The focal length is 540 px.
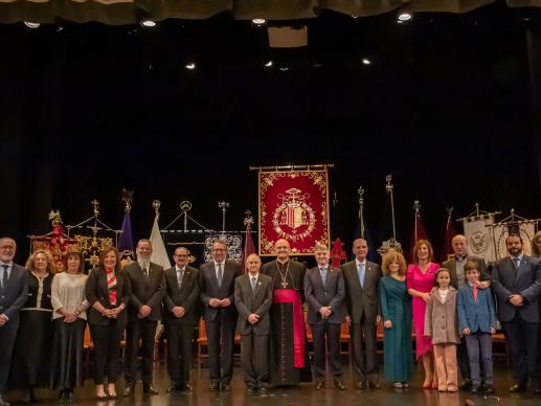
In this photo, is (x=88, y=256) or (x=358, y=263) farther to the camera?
(x=88, y=256)

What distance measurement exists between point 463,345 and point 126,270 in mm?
3402

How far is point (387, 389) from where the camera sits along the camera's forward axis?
5.15m

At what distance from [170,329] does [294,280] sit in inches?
53.5

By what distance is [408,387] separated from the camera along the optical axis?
5282mm

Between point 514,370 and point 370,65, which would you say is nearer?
point 514,370

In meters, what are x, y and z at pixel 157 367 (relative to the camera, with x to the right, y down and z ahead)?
(-1.58, 2.32, 7.66)

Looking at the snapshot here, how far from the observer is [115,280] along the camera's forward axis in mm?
5290

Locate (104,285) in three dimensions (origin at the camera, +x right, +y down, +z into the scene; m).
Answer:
(-1.56, 0.78, 5.16)

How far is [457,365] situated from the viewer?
17.5 ft

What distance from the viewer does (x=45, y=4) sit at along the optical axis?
4.77 m

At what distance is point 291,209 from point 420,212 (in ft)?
7.55

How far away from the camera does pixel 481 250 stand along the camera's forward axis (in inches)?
335

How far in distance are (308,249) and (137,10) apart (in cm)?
570

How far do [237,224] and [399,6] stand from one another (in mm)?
6135

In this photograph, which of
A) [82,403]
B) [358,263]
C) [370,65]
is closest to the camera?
[82,403]

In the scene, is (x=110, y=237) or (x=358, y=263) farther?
(x=110, y=237)

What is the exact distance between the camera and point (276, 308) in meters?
5.60

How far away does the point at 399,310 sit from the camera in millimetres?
5346

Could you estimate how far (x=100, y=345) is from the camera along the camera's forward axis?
199 inches

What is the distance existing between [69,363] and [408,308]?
3282 millimetres

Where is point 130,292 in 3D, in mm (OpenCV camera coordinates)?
(-1343, 862, 5262)

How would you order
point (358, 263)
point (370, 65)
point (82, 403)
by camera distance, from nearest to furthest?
1. point (82, 403)
2. point (358, 263)
3. point (370, 65)
